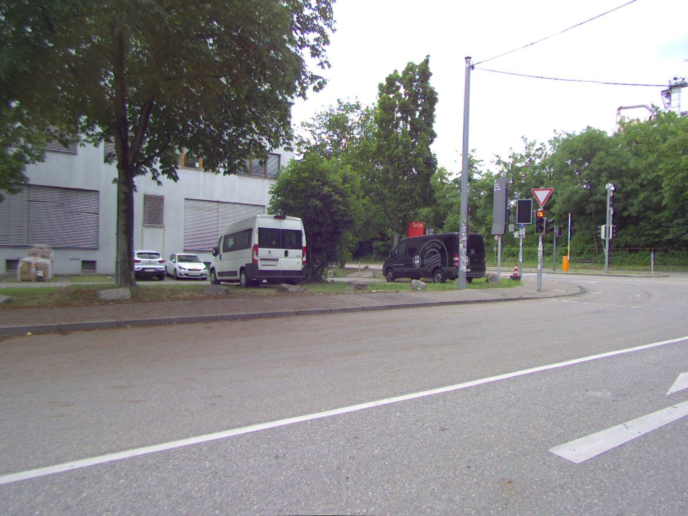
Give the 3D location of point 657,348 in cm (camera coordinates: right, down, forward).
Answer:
(516, 142, 714)

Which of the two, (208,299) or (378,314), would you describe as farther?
(208,299)

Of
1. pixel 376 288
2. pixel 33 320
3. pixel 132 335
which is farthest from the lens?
pixel 376 288

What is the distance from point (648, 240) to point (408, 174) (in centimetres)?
2586

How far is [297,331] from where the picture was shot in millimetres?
8171

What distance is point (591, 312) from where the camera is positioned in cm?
1136

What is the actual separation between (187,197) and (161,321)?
69.7 feet

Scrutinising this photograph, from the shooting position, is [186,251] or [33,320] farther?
[186,251]

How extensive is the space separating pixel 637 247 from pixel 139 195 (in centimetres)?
4099

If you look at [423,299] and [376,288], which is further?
[376,288]

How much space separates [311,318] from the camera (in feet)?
31.7

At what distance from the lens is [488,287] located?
17.6 meters

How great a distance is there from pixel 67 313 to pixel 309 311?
536cm

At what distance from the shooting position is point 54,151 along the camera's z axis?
943 inches

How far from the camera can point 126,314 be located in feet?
29.1

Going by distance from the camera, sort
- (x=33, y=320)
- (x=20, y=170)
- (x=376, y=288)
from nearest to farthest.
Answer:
(x=33, y=320) → (x=376, y=288) → (x=20, y=170)

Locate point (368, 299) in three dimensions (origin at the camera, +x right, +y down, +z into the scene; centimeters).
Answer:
(70, 115, 1243)

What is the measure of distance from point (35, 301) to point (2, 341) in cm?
357

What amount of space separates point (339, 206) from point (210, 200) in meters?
15.1

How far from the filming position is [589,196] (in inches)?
1538

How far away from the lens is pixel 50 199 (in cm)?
2403

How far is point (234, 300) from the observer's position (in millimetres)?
11425

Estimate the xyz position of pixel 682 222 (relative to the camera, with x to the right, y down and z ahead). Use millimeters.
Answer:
(26515, -2668, 34191)
